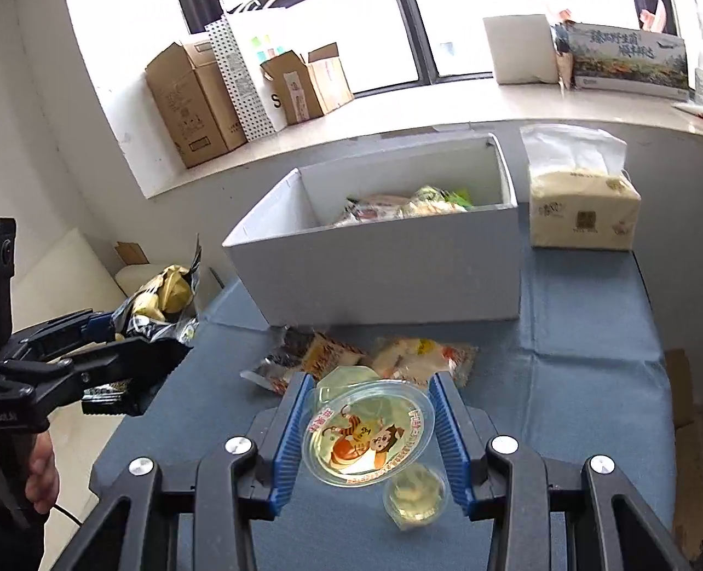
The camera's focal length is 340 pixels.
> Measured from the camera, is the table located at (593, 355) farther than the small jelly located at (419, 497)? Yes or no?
yes
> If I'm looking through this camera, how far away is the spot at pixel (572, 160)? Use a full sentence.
From where the picture was taken, the spot at pixel (572, 160) is about 308 millimeters away.
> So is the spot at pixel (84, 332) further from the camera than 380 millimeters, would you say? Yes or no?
no
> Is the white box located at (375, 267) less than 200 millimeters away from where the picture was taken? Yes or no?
no
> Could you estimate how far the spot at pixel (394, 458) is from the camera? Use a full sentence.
The spot at pixel (394, 458) appears at a camera distance of 108 millimeters.
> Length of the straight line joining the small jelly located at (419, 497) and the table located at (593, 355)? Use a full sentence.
The actual distance between the small jelly located at (419, 497) and the table located at (593, 355) is close to 189 millimeters.
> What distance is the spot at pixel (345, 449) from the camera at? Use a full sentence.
Measured from the camera, the spot at pixel (345, 449) is 108 millimeters away.
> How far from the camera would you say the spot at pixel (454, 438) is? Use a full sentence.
The spot at pixel (454, 438) appears at a camera distance of 81 millimeters.
